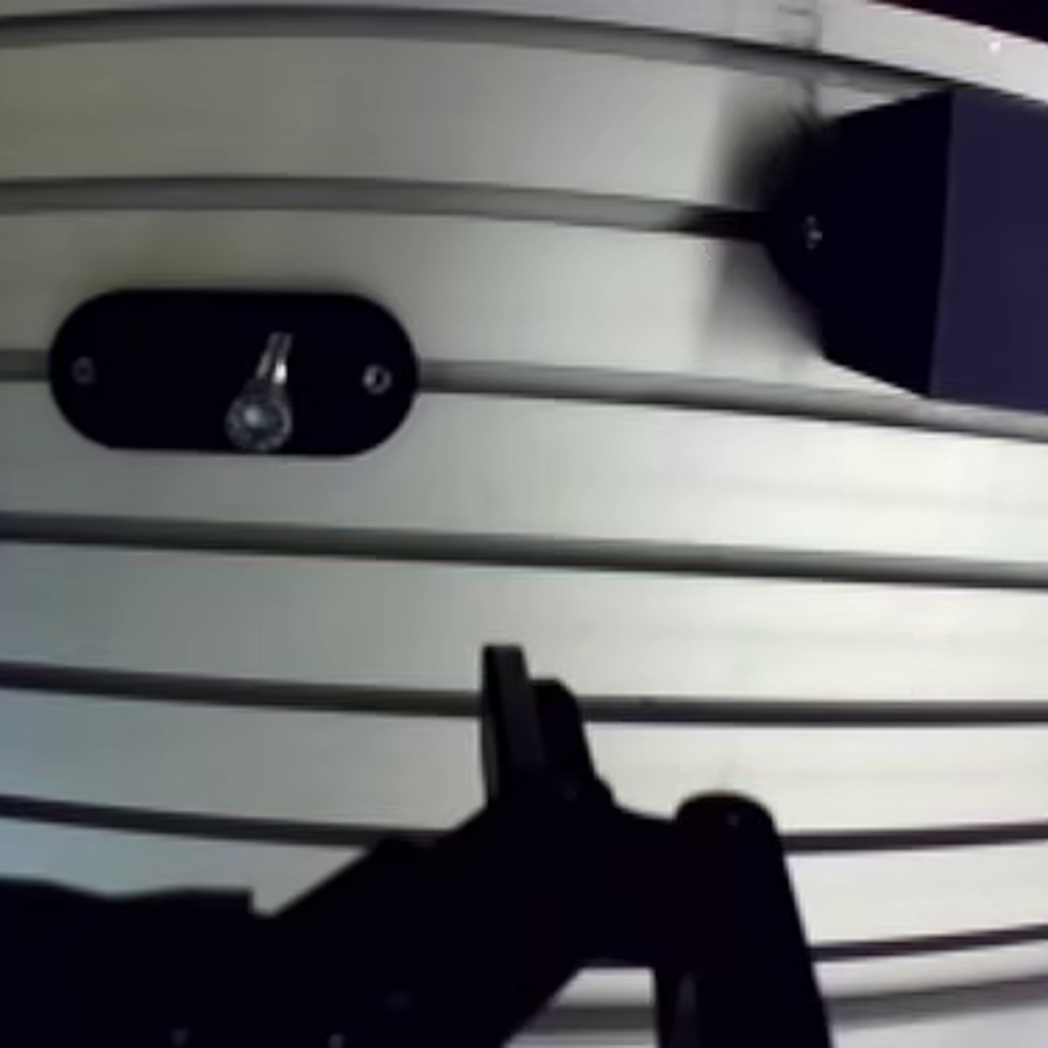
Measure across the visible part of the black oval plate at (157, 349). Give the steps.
Physical size ≈ 10.4 cm
Edges: (48, 368), (416, 377)
Apparent size = √((416 − 48)² + (377 − 368)²) = 368 px
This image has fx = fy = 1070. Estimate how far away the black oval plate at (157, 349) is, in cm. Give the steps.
Depth = focal length × physical size / apparent size = 1070 × 10.4 / 368 = 30.2 cm
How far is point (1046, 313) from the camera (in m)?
0.220
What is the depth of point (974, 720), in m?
0.332
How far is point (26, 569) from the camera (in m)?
0.317
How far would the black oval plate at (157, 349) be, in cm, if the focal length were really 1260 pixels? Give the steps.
Depth = focal length × physical size / apparent size = 1260 × 10.4 / 368 = 35.6 cm
